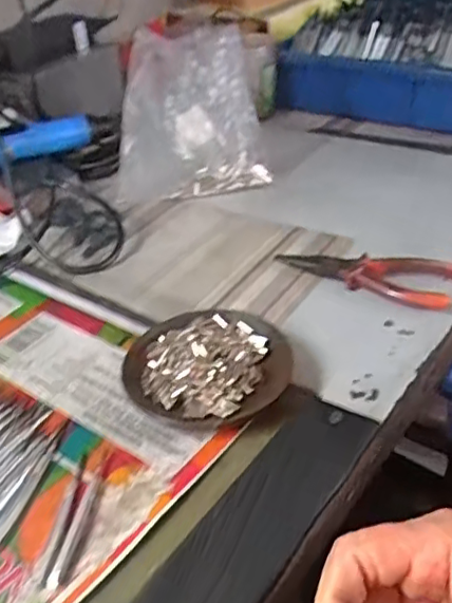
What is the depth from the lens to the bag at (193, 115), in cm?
68.0
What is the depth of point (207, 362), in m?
0.42
